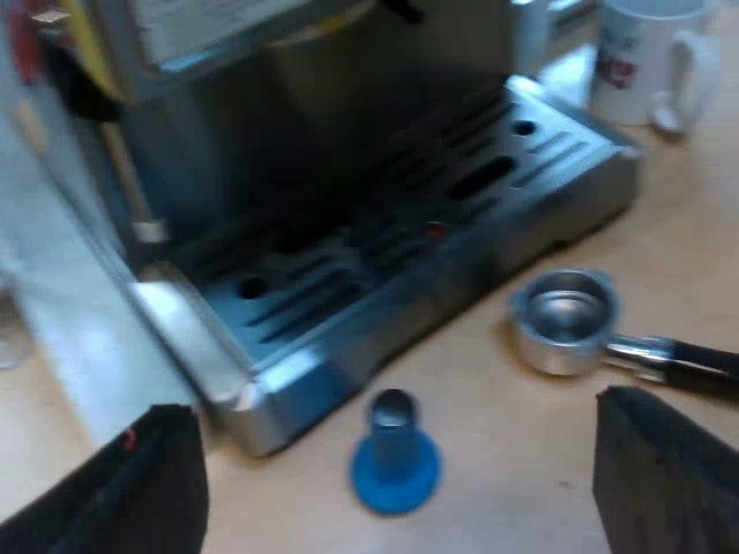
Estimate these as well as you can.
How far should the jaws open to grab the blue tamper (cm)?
4.6

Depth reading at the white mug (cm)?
52.9

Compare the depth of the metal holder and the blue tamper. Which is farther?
metal holder

